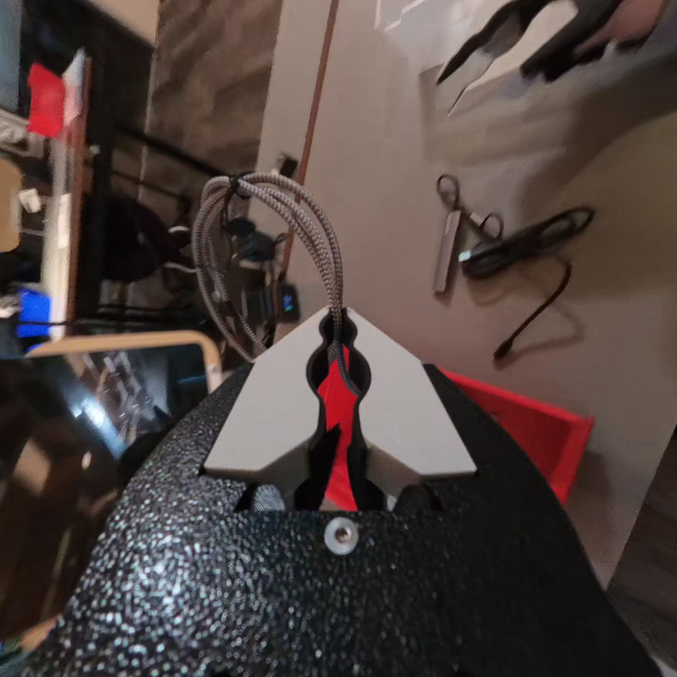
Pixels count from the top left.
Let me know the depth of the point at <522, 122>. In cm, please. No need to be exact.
34
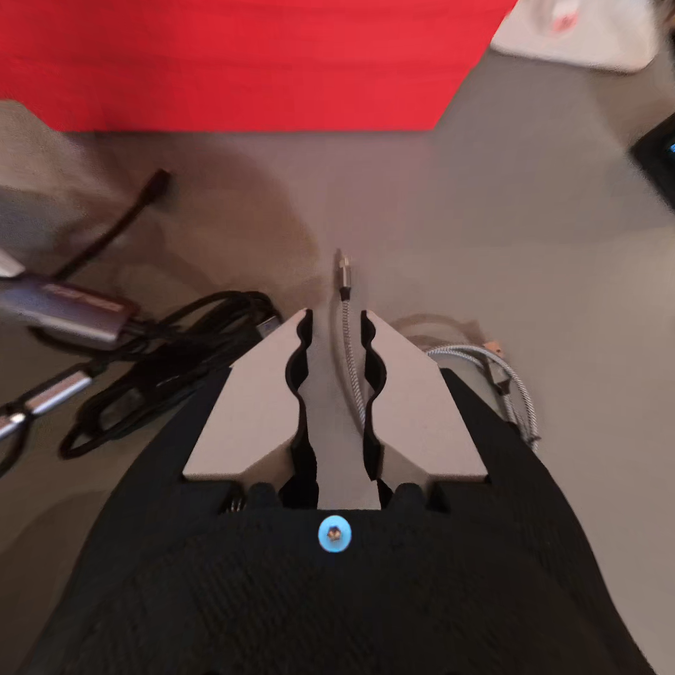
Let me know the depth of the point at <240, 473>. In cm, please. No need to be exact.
6
